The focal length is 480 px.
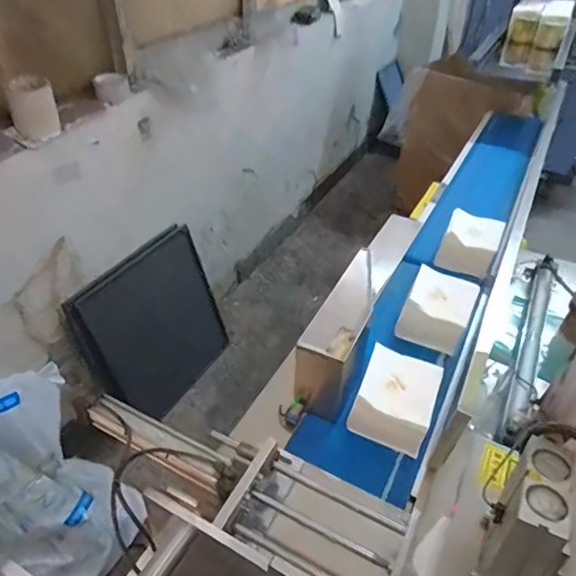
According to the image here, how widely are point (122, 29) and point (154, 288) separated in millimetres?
799

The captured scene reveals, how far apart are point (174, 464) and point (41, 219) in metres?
0.845

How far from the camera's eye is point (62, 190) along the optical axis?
4.061 feet

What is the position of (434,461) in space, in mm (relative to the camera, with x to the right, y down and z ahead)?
(213, 252, 705)

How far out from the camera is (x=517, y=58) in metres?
2.335

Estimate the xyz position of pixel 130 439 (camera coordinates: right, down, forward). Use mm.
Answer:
(-227, 218, 689)

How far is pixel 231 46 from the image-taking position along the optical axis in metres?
1.936

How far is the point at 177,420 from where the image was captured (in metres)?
1.813

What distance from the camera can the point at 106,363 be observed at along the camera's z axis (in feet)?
4.946

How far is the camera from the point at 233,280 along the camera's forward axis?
220.2cm

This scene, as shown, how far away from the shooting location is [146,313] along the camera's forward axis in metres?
1.556

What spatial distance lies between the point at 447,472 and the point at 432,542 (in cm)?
17.5

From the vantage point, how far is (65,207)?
1268 millimetres

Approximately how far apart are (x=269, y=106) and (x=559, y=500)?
72.35 inches

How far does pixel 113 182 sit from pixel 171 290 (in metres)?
0.417

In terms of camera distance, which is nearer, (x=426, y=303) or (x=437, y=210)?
(x=426, y=303)

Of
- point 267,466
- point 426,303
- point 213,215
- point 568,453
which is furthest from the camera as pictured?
point 213,215

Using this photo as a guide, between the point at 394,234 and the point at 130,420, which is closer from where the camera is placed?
the point at 130,420

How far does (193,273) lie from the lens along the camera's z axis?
1.735 metres

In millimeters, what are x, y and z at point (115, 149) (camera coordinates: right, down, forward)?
(-484, -390, 1347)

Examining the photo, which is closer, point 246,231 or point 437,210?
point 437,210

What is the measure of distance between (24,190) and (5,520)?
30.86 inches

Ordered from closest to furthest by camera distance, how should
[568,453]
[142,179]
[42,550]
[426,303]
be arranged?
[568,453], [426,303], [42,550], [142,179]
